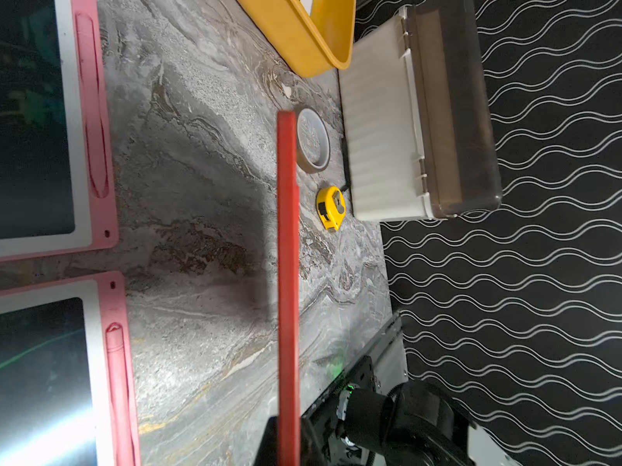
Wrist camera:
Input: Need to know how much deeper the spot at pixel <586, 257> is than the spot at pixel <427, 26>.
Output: 8.4cm
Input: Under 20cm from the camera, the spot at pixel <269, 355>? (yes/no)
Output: no
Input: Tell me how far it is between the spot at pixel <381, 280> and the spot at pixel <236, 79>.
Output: 48.0cm
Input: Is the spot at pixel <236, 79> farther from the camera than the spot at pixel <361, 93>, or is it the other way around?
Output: the spot at pixel <361, 93>
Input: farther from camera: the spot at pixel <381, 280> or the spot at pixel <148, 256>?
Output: the spot at pixel <381, 280>
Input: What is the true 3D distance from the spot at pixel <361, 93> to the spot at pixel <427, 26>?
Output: 11.4cm
